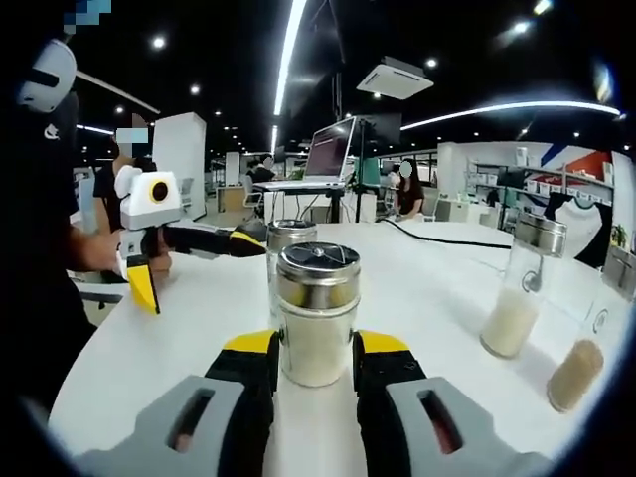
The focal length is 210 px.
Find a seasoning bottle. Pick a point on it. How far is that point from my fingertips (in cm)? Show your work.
Where the fingertips would meet: at (333, 324), depth ≈ 12.8 cm
Seasoning bottle: at (319, 273), depth ≈ 9.4 cm
Ahead = object depth − fingertip depth = 9.4 − 12.8 = -3.4 cm
Right of the fingertips ≈ -1.0 cm
Down from the fingertips ≈ -3.9 cm
Straight-line distance = √(ahead² + right² + down²) = √((-3.4)² + (-1.0)² + (-3.9)²) = 5.3 cm
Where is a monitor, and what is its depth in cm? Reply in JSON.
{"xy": [332, 141], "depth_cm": 74.4}
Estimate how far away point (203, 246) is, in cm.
23.5
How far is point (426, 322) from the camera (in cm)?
18.2
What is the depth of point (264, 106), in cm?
417.9
